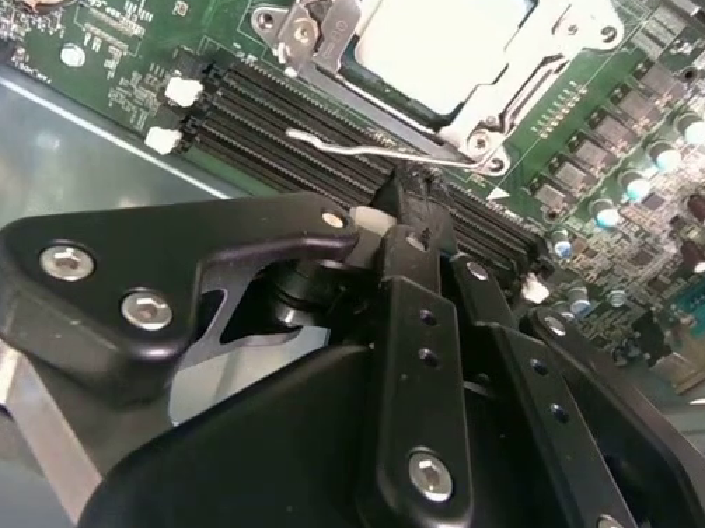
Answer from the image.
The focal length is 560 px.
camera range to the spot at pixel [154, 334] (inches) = 2.7
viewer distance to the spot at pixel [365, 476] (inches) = 2.5
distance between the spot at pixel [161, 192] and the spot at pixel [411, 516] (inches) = 6.6
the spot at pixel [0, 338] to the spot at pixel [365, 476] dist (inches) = 1.9
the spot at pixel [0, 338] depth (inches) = 2.8
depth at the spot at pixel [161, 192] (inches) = 7.9
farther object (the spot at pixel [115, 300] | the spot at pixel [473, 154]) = spot at pixel [473, 154]
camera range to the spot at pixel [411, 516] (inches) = 2.3
